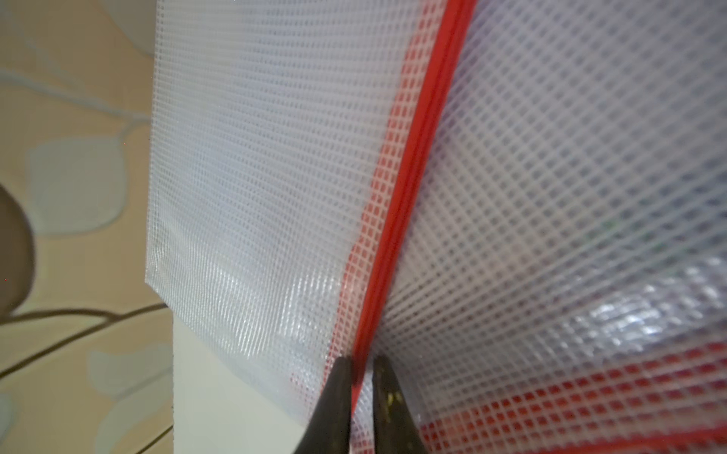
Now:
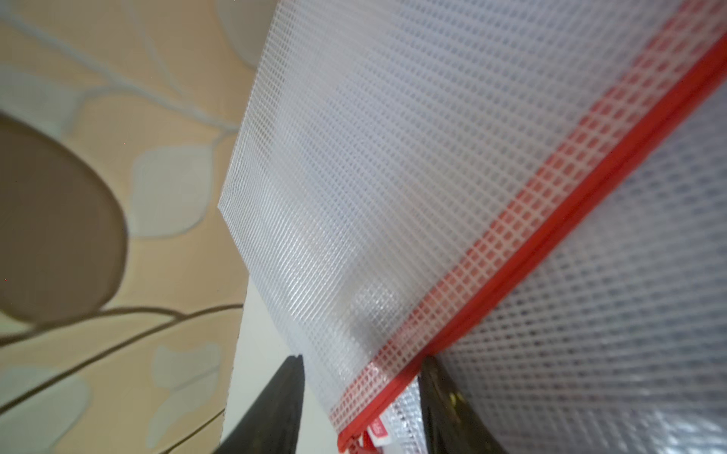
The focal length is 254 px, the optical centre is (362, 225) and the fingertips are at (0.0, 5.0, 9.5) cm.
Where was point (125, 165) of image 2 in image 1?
[17, 160]
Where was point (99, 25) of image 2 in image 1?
out of view
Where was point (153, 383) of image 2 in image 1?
[94, 390]
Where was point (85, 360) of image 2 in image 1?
[3, 371]
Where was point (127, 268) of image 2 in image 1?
[37, 269]
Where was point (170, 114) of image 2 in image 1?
[63, 105]
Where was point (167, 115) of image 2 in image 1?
[60, 106]
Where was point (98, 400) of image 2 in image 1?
[26, 413]
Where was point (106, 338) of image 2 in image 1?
[25, 345]
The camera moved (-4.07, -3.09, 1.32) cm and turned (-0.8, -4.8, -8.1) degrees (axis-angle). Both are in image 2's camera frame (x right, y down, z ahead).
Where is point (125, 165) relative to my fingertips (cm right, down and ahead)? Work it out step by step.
In image 1: (17, 160)
Lens distortion: small
Without the rotation = (17, 160) rotated by (0.8, 4.8, 8.1) degrees = (81, 121)
Disparity in x = 81 − 125 = -44 px
Pixels from centre = 81 − 362 = -281 px
Depth = (focal length × move right − pixels from centre × move ahead) / disparity = (254 × (-4.07) − (-281) × 1.32) / (-44) = (-1033.78 − (-370.92)) / (-44) = -662.86 / (-44) = 15.1 cm
Right of the camera ≈ -14.1 cm
Down from the camera ≈ -3.3 cm
Offset = (right, down, depth) − fingertips = (-14.1, -3.3, 15.1) − (0.0, 5.0, 9.5) = (-14.1, -8.3, 5.6) cm
Would closing now pinch that exact spot? no
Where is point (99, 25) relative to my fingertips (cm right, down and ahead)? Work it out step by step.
In image 1: out of view, so can't triangulate
Depth by eye ≈ 12.2 cm
Right of the camera ≈ -12.7 cm
Down from the camera ≈ -9.0 cm
Offset = (right, down, depth) − fingertips = (-12.7, -9.0, 12.2) − (0.0, 5.0, 9.5) = (-12.7, -14.0, 2.7) cm
Would closing now pinch that exact spot? no
